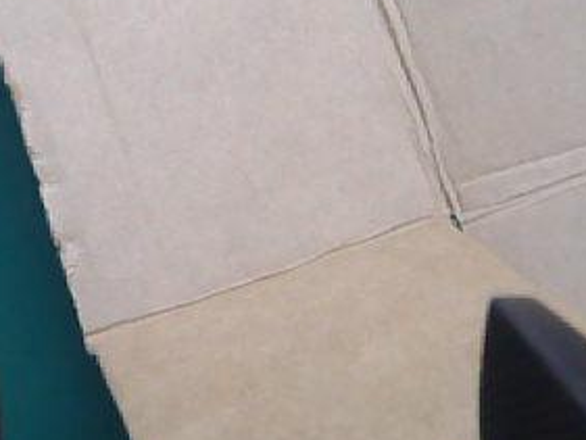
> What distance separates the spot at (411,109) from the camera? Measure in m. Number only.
0.267
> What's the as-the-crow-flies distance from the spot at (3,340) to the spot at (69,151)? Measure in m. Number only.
0.061
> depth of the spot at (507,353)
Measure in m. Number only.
0.110
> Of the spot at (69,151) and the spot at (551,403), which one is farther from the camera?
spot at (69,151)
